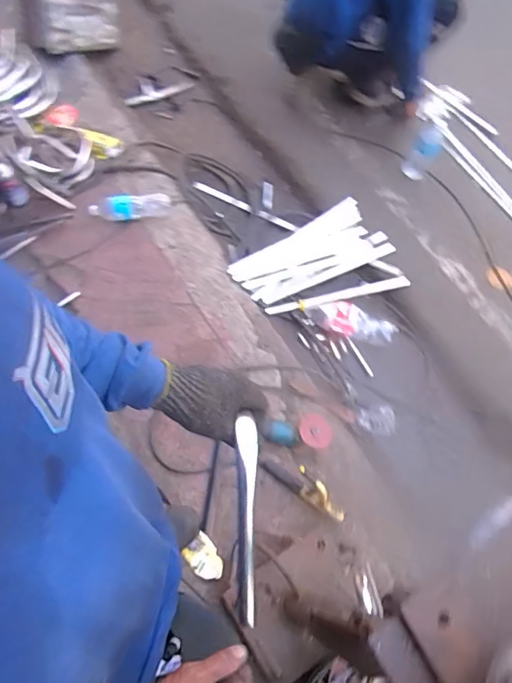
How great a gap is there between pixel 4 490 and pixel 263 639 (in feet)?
3.703

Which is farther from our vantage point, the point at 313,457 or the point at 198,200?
the point at 198,200

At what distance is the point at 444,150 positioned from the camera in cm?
195.7

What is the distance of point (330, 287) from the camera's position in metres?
1.748

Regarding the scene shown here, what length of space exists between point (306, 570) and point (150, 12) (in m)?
2.219

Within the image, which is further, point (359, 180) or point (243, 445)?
point (359, 180)

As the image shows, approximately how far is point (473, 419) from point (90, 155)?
1.541m

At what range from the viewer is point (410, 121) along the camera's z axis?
76.95 inches

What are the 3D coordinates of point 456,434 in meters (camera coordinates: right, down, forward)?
(0.643, 0.299, 1.607)

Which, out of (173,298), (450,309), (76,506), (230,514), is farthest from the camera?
(450,309)

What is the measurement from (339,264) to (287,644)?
114.6 centimetres

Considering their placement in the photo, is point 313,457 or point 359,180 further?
point 359,180

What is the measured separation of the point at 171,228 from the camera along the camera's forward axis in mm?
1651

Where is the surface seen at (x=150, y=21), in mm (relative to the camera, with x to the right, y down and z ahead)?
(-442, -1333, 2094)

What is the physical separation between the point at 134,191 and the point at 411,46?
3.390 ft

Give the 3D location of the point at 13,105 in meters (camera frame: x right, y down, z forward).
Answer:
(-0.785, -0.765, 1.624)

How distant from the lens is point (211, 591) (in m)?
1.236

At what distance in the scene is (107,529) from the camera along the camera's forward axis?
369mm

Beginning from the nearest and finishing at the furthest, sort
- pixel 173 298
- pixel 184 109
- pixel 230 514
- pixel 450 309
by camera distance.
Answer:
1. pixel 230 514
2. pixel 173 298
3. pixel 450 309
4. pixel 184 109

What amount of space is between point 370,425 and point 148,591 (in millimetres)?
1186

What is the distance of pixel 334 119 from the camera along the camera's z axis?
201.2 cm

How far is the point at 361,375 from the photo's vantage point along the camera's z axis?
1719 millimetres

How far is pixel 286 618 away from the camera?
3.993 ft
